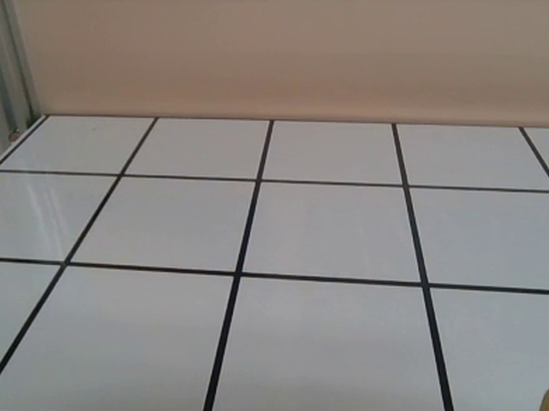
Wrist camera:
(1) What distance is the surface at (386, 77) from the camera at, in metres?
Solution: 0.486 metres
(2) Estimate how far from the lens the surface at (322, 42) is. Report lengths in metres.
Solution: 0.475 metres
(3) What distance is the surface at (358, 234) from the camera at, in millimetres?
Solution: 334 millimetres
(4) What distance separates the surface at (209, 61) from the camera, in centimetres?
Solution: 49.3 centimetres
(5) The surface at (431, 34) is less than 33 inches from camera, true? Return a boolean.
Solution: true
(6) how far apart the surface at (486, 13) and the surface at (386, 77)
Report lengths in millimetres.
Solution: 91 millimetres
